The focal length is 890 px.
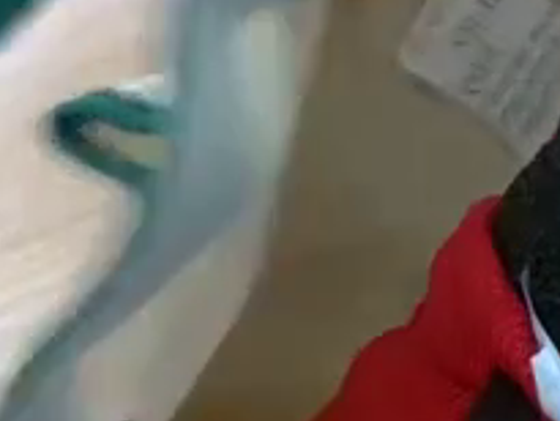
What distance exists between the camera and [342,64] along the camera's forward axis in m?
0.220

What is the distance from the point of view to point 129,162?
0.704ft

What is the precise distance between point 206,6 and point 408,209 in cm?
6.8

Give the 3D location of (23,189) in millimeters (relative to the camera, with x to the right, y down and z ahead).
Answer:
(-55, -4, 213)

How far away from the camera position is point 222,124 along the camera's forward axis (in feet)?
0.712

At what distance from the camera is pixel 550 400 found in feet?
0.279

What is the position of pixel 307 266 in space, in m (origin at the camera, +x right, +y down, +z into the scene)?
(0.008, 0.014, 0.222)

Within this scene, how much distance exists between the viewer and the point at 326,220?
222 millimetres

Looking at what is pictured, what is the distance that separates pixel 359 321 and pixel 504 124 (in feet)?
0.205

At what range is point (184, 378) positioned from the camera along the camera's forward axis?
0.720ft

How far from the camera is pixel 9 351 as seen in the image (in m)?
0.214

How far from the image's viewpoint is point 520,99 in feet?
0.733

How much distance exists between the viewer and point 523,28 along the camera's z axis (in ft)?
0.729

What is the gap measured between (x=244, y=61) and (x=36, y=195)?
5.5 centimetres

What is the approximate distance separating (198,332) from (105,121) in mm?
53

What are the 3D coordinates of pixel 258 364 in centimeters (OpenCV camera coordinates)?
(-0.4, 3.8, 22.1)

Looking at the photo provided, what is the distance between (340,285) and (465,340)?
0.126 m

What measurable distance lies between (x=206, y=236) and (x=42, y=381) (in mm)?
49
